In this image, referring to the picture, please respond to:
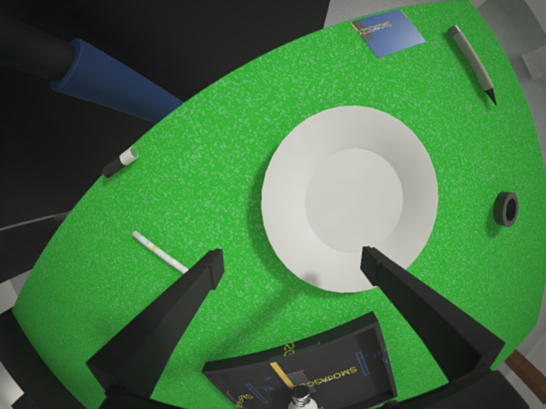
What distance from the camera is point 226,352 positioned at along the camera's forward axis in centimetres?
23.8

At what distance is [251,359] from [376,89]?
1.104 ft

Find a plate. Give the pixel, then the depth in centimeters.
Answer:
(348,196), 19.9 centimeters

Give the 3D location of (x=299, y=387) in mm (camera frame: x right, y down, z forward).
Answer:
(36, 245, 223)

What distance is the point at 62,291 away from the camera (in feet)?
0.83

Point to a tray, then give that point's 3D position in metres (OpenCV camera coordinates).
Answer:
[322,371], at (0.067, 0.223, 0.232)

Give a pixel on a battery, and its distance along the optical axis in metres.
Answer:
[120,162], 0.198 metres

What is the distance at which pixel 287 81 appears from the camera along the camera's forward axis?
0.19 metres

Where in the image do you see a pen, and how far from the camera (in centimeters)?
(159, 252), 21.6 centimeters

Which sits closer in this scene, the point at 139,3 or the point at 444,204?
the point at 444,204

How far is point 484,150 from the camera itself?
0.18 metres

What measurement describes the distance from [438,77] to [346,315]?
0.30 meters

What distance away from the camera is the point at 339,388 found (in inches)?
9.35

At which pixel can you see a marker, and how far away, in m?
[473,61], 0.156 m

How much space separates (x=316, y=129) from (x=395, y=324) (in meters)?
0.25

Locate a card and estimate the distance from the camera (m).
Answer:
(387, 32), 0.173 m

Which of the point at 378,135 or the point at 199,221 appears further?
the point at 199,221

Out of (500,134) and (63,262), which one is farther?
(63,262)

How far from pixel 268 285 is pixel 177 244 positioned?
0.11m

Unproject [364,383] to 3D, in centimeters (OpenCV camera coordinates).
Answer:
(13.7, 26.7, 23.5)

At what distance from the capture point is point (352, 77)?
7.33 inches

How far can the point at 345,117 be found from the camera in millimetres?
180

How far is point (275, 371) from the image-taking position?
0.24 m
